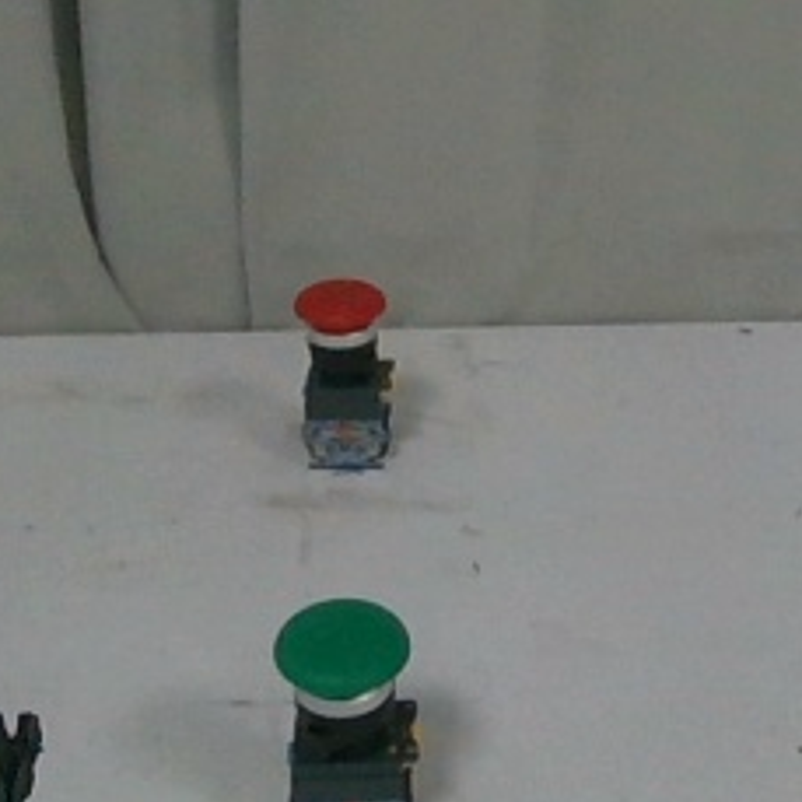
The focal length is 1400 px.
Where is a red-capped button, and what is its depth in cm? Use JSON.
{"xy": [341, 302], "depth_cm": 57.9}
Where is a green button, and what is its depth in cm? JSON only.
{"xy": [341, 649], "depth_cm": 39.3}
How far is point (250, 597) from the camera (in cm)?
53.4
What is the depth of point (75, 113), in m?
0.643
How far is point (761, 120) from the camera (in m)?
0.642
